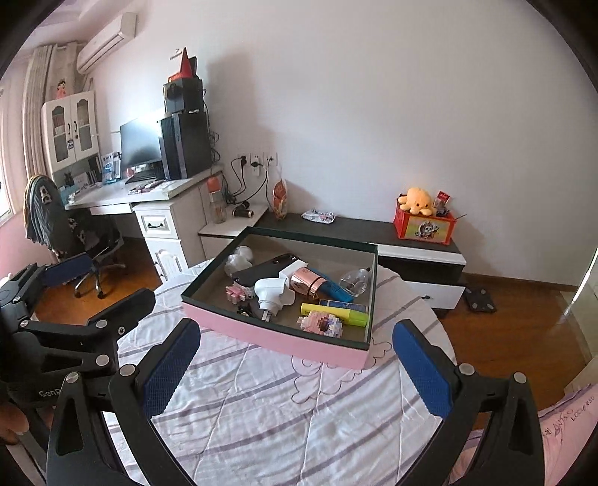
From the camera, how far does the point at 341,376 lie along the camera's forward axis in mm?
268

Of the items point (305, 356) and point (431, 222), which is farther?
point (431, 222)

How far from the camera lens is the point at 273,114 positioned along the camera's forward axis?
3.722 feet

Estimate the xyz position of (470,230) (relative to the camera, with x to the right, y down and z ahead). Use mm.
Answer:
(1180, -174, 1211)

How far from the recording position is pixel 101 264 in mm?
1500

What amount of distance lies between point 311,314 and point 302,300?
0.059 meters

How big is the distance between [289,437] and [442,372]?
21.6 centimetres

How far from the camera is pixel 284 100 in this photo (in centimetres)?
107.8

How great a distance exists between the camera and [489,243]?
1209 millimetres

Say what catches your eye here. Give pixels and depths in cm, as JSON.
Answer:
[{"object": "striped bedsheet", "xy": [299, 411], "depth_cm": 22.8}]

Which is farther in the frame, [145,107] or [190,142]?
[145,107]

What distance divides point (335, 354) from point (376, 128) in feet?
3.958

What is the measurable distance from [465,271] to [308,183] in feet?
4.302

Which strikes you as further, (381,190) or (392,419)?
(381,190)

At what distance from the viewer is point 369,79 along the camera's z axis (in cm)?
91.1

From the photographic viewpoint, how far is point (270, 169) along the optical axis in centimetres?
132.6

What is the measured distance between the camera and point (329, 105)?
3.442 feet

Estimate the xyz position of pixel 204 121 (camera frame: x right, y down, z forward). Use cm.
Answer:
(-53.4, -79.7, 112.2)
